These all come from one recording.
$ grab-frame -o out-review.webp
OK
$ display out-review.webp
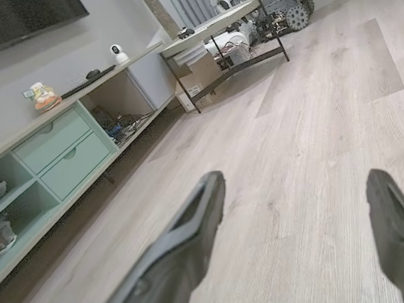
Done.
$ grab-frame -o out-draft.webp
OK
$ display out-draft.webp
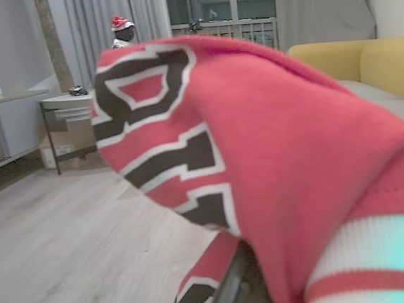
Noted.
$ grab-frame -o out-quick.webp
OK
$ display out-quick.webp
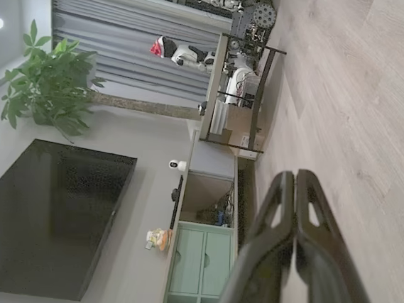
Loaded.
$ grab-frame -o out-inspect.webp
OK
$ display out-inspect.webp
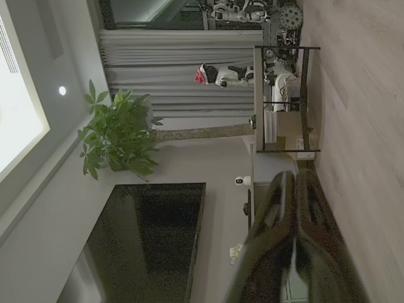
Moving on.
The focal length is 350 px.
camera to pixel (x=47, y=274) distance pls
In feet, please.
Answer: 8.6 ft
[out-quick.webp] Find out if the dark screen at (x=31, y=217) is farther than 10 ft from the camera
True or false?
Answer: false
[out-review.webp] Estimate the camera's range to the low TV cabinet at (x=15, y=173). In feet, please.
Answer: 5.8 ft
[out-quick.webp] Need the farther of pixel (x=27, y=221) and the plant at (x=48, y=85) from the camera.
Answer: the plant at (x=48, y=85)
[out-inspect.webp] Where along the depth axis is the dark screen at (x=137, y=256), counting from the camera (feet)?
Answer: 8.3 ft
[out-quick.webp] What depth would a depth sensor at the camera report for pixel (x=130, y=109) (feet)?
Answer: 10.9 ft
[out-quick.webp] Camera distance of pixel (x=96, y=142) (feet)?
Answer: 10.4 ft
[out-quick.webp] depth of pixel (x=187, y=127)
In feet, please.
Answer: 11.6 ft
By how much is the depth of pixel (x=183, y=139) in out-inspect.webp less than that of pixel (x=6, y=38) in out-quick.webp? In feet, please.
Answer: 1.8 ft
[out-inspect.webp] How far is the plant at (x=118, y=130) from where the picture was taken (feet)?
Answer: 11.0 ft
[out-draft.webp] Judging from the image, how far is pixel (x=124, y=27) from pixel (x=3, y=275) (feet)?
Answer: 9.0 ft
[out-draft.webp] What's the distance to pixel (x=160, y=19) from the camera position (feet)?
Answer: 12.8 ft
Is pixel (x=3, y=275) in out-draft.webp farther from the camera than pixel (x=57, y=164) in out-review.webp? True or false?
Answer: false
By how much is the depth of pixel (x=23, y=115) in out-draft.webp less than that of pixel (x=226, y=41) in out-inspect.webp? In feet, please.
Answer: 4.5 ft
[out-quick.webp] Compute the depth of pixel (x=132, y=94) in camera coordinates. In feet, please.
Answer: 12.4 ft
